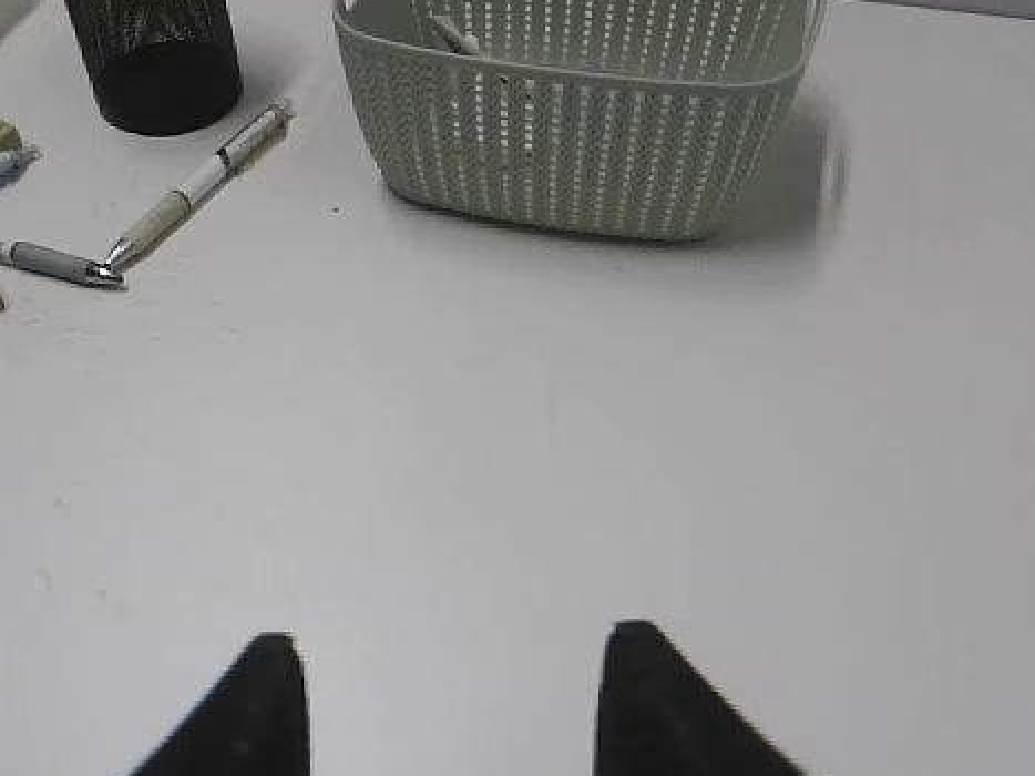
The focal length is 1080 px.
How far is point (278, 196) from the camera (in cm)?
53.7
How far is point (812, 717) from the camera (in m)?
0.358
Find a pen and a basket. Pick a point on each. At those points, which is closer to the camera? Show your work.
Pen: at (267, 127), depth ≈ 56.0 cm
Basket: at (617, 111), depth ≈ 44.4 cm
Comparison: 44.4 < 56.0
Closer: basket
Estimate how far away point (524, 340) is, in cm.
47.1
